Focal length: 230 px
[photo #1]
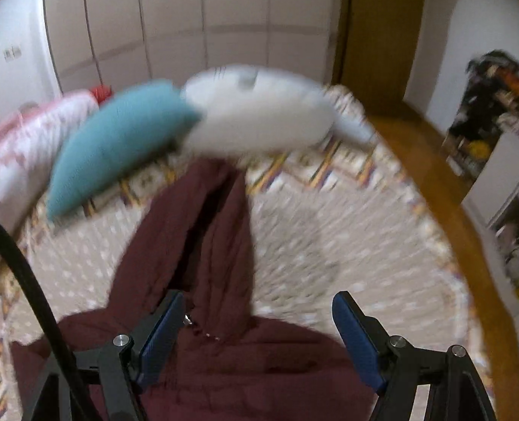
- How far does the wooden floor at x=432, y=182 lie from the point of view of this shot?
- 1390 millimeters.
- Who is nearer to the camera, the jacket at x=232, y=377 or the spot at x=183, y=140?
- The jacket at x=232, y=377 is the nearer one.
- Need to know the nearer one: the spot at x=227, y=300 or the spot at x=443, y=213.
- Going with the spot at x=227, y=300.
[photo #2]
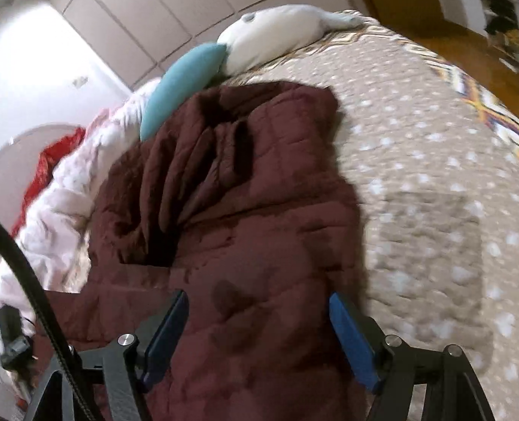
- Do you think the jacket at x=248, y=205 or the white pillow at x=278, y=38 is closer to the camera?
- The jacket is nearer.
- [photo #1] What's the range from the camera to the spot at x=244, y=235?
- 343 millimeters.
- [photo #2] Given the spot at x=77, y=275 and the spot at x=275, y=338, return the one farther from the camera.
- That's the spot at x=77, y=275.
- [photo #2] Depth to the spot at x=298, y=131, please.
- Maybe 220 millimeters.
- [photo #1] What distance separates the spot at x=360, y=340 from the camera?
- Looks like 78 millimeters.
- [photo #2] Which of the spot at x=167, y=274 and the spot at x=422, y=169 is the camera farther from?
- It would be the spot at x=167, y=274.
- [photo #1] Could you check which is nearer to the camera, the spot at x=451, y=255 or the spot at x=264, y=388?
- The closer one is the spot at x=264, y=388.
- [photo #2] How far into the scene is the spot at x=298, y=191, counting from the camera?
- Somewhere near 194 millimeters.
